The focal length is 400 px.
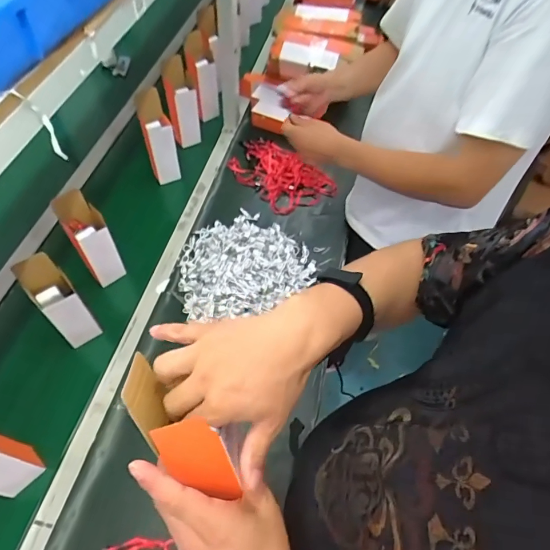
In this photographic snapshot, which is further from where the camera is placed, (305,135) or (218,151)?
(218,151)

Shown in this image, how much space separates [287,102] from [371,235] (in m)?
0.356

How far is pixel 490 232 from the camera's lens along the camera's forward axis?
0.397m

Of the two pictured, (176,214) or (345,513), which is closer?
(345,513)

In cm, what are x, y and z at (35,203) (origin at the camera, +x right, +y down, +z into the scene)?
(-67.4, -20.1, 112.4)

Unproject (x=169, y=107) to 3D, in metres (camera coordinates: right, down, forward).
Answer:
(-0.305, -0.484, 1.154)

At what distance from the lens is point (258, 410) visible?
32.9 cm

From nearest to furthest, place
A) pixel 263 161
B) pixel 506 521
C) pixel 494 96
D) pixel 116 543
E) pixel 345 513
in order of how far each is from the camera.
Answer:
pixel 506 521, pixel 345 513, pixel 494 96, pixel 116 543, pixel 263 161

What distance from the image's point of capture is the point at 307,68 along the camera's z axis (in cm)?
119.4

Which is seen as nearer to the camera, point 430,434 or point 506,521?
point 506,521

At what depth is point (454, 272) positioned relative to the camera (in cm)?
40.2

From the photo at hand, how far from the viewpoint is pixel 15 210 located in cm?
108.8

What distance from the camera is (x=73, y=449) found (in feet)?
2.484

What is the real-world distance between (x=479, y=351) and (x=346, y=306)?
0.120 metres

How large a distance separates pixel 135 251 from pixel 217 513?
884 millimetres

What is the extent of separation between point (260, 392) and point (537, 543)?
0.196 meters

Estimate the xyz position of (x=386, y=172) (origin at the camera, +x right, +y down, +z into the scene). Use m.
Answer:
(0.191, -0.174, 0.681)

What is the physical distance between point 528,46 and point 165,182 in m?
0.917

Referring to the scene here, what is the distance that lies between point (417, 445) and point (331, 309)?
132 millimetres

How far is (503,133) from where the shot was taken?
0.554 meters

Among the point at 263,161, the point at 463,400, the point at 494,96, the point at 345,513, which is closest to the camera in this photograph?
the point at 463,400

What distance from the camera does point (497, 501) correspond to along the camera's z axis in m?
0.231

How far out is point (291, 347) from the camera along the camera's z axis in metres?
0.338
